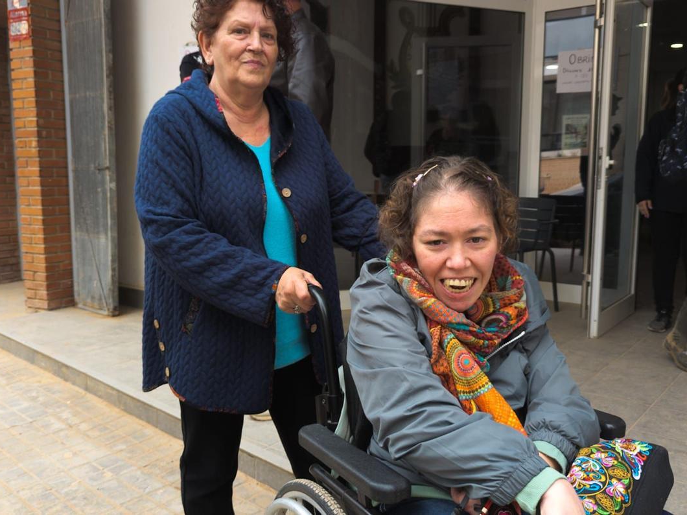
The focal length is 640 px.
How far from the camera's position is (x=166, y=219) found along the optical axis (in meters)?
1.67

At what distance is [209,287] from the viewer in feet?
5.54

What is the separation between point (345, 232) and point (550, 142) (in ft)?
13.5

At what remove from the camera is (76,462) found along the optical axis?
346 cm

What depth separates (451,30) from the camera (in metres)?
5.97

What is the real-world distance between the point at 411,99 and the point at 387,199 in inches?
202

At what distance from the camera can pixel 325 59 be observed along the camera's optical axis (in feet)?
11.1

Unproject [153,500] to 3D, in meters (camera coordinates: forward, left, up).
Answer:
(3.08, 0.90, -1.16)

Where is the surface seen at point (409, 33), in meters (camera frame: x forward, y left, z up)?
(6.20, -0.63, 2.16)

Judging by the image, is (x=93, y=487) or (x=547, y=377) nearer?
(x=547, y=377)

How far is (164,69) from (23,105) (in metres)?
1.52

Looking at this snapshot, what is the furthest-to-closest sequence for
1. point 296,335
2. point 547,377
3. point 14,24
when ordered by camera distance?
1. point 14,24
2. point 296,335
3. point 547,377

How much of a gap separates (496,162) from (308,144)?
436cm

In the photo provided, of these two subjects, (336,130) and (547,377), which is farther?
(336,130)

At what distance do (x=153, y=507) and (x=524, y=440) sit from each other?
7.22 feet

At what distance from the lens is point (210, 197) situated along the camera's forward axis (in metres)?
1.78

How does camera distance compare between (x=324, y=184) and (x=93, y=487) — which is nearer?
(x=324, y=184)

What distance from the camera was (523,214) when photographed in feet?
18.5

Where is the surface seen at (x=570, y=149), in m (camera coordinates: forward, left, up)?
(5.63, -1.99, 0.94)

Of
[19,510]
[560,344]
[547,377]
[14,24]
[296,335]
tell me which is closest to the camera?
[547,377]

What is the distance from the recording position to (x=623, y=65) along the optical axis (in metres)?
4.73

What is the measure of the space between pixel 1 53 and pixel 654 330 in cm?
759

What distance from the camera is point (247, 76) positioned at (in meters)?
1.80
